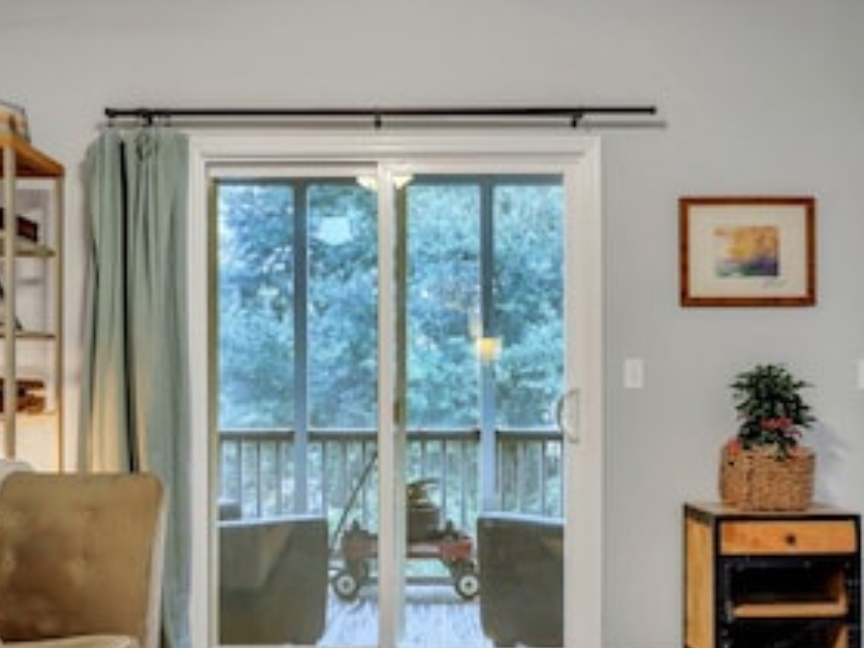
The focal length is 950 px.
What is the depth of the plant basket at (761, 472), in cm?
341.2
